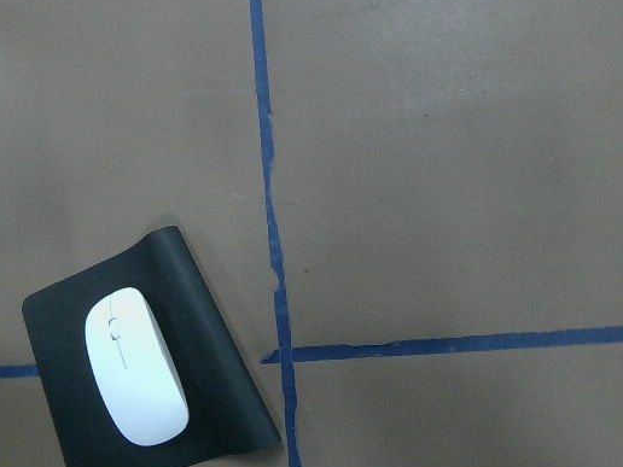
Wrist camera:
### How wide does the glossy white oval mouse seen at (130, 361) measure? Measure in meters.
Around 0.060 meters, I'd say.

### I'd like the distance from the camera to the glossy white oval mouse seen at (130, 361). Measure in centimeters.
Depth: 39.7 centimeters.

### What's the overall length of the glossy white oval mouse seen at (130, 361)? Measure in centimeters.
Approximately 11.1 centimeters.

